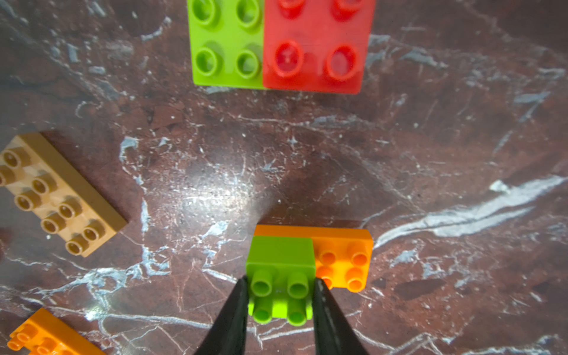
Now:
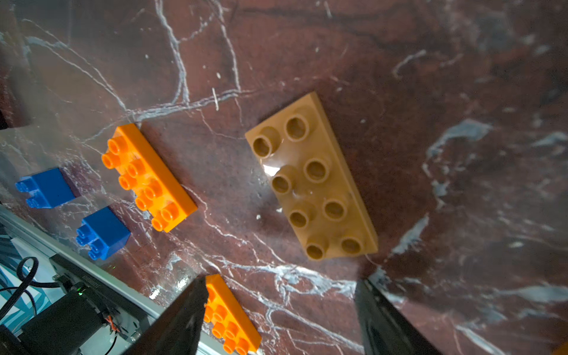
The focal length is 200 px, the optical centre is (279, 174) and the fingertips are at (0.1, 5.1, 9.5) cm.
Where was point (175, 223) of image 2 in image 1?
out of view
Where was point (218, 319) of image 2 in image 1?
[44, 353]
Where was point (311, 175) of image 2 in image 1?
[39, 191]
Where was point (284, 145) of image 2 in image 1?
[14, 172]
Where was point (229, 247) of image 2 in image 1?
[39, 275]
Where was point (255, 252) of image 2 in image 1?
[62, 270]
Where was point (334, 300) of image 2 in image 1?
[134, 286]
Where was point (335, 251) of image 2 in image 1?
[92, 243]
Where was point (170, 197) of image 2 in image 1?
out of view
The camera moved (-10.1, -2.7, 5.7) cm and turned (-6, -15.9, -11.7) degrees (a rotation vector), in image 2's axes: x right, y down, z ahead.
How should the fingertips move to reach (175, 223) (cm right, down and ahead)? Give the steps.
Match in image 1: out of view, so can't triangulate
Depth by eye ≈ 13.0 cm
Right of the camera ≈ -6.8 cm
Down from the camera ≈ 3.0 cm
From the fingertips = (right, down, depth) − fingertips = (-6.8, 3.0, 13.0) − (0.1, 5.1, 9.5) = (-6.9, -2.1, 3.5) cm
Would the fingertips close on that exact spot? no
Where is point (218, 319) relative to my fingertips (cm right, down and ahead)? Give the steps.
Match in image 1: (44, 353)
Lens distortion: small
Without the rotation = (44, 353) rotated by (6, 15.9, 11.7) degrees = (136, 253)
Disparity in x = 136 − 218 = -82 px
Pixels from centre = 136 − 279 = -143 px
Depth = (focal length × move right − pixels from centre × move ahead) / disparity = (200 × (-10.1) − (-143) × 5.7) / (-82) = (-2020 − (-815.1)) / (-82) = -1204.9 / (-82) = 14.7 cm
Right of the camera ≈ -4.5 cm
Down from the camera ≈ 10.0 cm
From the fingertips = (right, down, depth) − fingertips = (-4.5, 10.0, 14.7) − (0.1, 5.1, 9.5) = (-4.6, 4.9, 5.2) cm
Would the fingertips close on that exact spot? no
